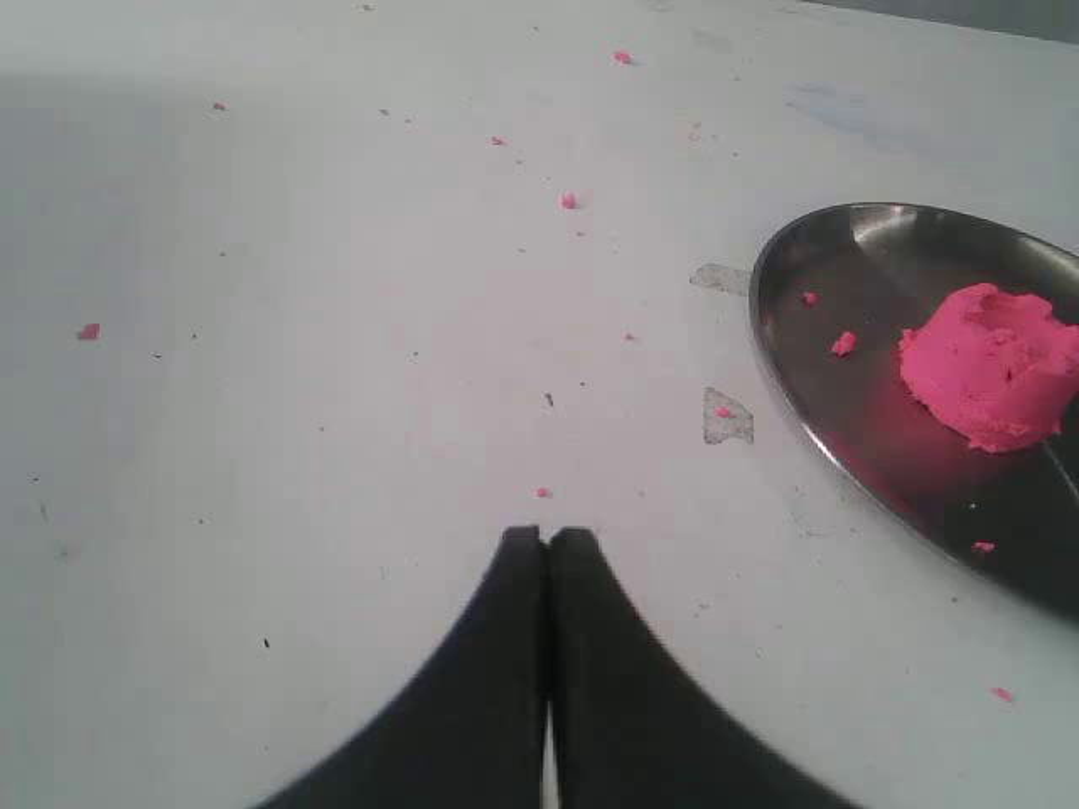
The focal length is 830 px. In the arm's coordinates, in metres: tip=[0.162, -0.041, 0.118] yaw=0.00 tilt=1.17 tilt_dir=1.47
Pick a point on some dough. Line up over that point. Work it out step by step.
Dough: at (990, 364)
Spot straight below the gripper: below the picture
Gap right in the picture ≈ 0.200 m
Gap up in the picture ≈ 0.175 m
Picture right, in the arm's axes = (cos(yaw), sin(yaw)) = (cos(0.00), sin(0.00)) = (1.000, 0.000)
Picture up, in the arm's axes = (-sin(yaw), cos(yaw)) = (0.000, 1.000)
Move = gap right × picture right + gap up × picture up = 0.200 × (1.000, 0.000) + 0.175 × (0.000, 1.000) = (0.200, 0.175) m
Target = tip + move = (0.162, -0.041) + (0.200, 0.175) = (0.362, 0.134) m
Distance to move = √(0.200² + 0.175²) = 0.266 m
Lined up to begin with (within 0.02 m)? 0.266 ≥ 0.02, so no
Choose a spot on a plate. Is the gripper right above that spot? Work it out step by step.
Plate: at (810, 423)
Spot straight below the gripper: below the picture
Gap right in the picture ≈ 0.133 m
Gap up in the picture ≈ 0.155 m
Picture right, in the arm's axes = (cos(yaw), sin(yaw)) = (cos(0.00), sin(0.00)) = (1.000, 0.000)
Picture up, in the arm's axes = (-sin(yaw), cos(yaw)) = (0.000, 1.000)
Move = gap right × picture right + gap up × picture up = 0.133 × (1.000, 0.000) + 0.155 × (0.000, 1.000) = (0.133, 0.155) m
Target = tip + move = (0.162, -0.041) + (0.133, 0.155) = (0.295, 0.114) m
Distance to move = √(0.133² + 0.155²) = 0.204 m
Lined up (within 0.02 m)? 0.204 ≥ 0.02, so no
